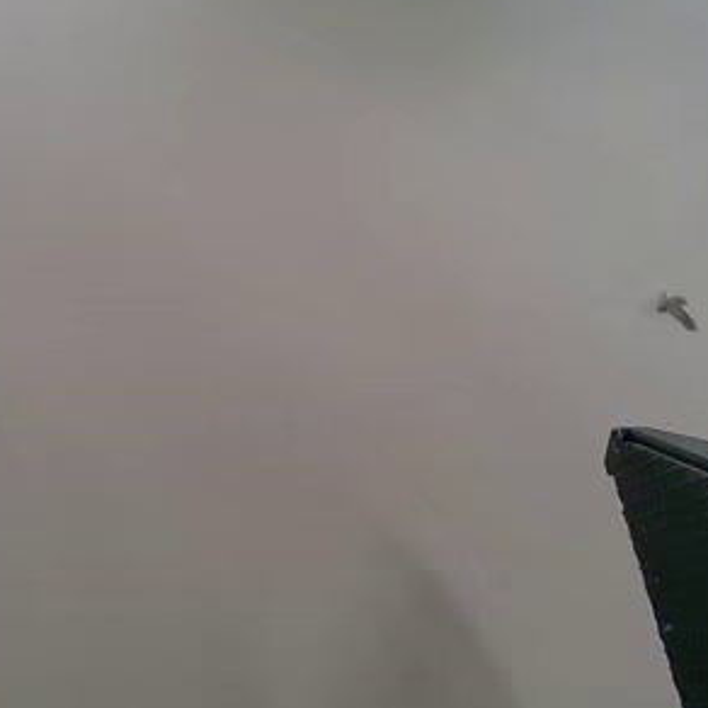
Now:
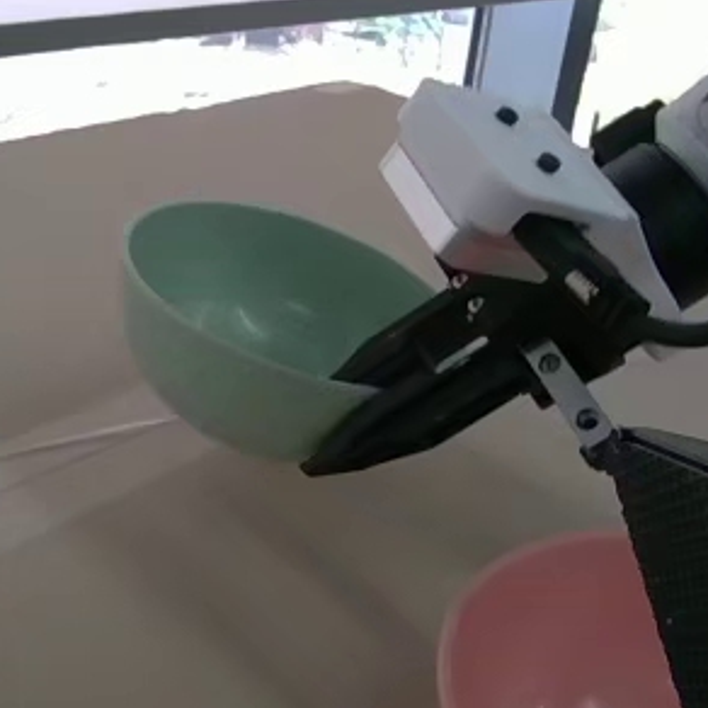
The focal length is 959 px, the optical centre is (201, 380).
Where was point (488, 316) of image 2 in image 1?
out of view
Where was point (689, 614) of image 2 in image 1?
on the gripper
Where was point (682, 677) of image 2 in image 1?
on the gripper
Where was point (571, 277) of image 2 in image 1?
out of view
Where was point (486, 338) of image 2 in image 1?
out of view
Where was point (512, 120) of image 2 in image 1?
out of view
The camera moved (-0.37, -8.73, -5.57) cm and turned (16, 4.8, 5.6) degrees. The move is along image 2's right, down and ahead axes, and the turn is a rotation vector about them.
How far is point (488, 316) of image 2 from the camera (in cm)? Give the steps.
In image 1: out of view, so can't triangulate
Depth ≈ 27.8 cm
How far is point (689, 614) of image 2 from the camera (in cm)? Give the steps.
In image 1: it moves with the camera, so can't triangulate
Depth ≈ 8.7 cm
